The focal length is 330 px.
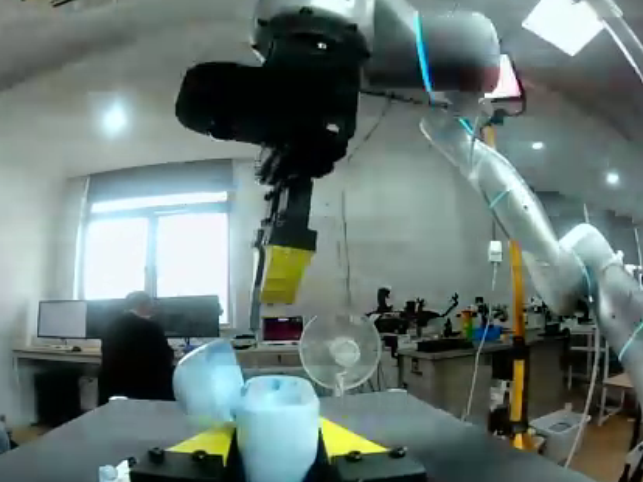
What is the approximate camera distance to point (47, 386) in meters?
1.86

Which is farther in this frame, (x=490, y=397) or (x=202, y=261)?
(x=202, y=261)

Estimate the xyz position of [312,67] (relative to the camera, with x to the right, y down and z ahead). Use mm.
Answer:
(-2, -115, 194)

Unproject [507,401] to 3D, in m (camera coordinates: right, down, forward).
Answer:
(1.047, 0.800, 1.412)

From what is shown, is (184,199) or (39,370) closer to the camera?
(39,370)

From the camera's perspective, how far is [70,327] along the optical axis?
2.08 meters

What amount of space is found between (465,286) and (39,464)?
3301 millimetres

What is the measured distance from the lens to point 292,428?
96 millimetres

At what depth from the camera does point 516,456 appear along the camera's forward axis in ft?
0.90

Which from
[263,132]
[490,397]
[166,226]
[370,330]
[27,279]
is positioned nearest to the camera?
[263,132]

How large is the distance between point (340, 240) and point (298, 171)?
2.78m

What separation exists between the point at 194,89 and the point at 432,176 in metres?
3.38

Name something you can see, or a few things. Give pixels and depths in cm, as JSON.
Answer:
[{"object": "case", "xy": [275, 429], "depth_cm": 9.5}]

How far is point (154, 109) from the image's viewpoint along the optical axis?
2.10 m

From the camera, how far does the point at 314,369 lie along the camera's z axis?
119.5 centimetres

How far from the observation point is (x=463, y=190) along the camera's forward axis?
3.27 meters

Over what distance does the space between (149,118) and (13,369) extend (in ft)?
7.73

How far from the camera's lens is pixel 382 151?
324.7cm
